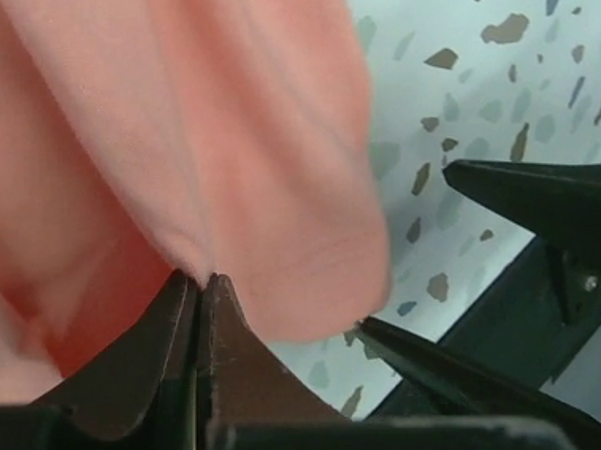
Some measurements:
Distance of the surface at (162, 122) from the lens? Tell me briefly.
Around 14.3 cm.

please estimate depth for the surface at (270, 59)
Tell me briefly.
15.8 cm or so.

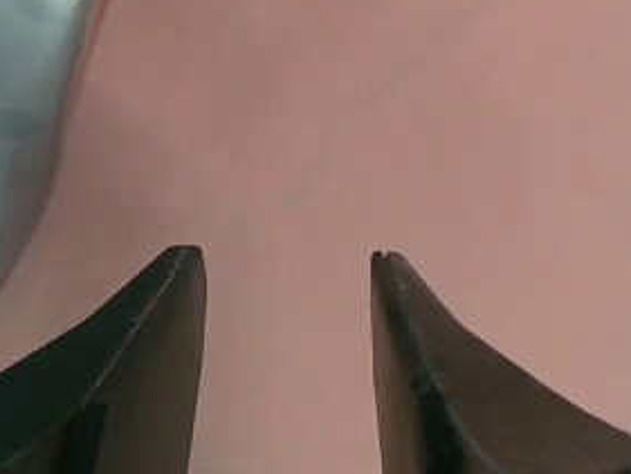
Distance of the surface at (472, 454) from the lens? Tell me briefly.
Around 7.1 cm.

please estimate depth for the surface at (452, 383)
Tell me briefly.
9.2 cm or so.

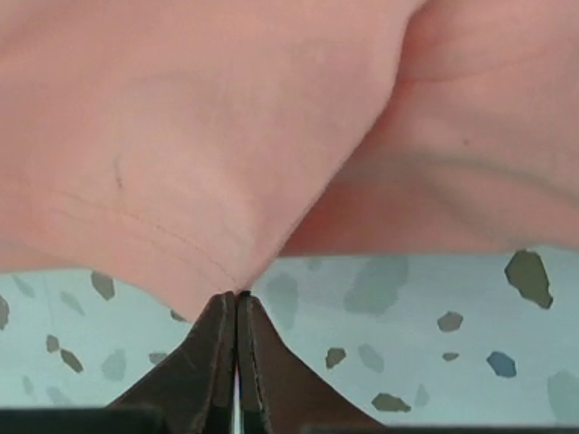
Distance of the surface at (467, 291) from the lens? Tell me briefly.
Around 19.2 cm.

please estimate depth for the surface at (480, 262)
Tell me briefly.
18.8 cm or so.

